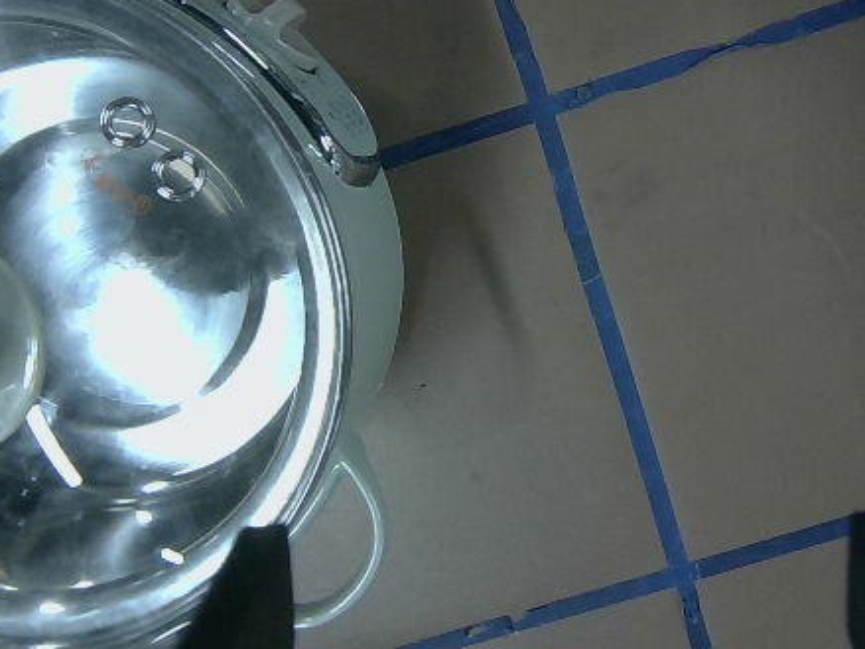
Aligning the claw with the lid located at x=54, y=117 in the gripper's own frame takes 19.2cm left and 7.0cm up.
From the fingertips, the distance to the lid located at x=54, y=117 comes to 30.1cm.
